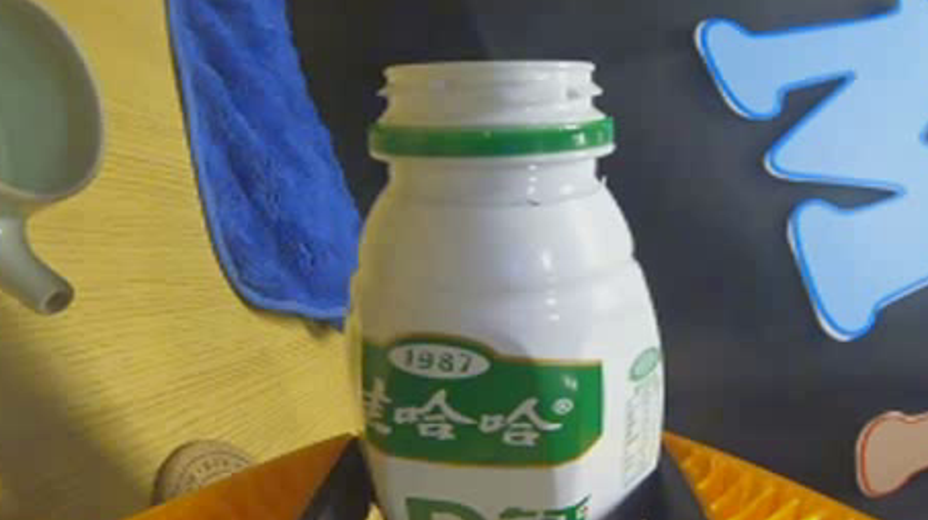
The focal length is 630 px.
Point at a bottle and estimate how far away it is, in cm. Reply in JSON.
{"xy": [502, 299], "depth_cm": 9.6}
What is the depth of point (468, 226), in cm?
9.8
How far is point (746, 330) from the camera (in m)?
0.497
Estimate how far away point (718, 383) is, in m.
0.498
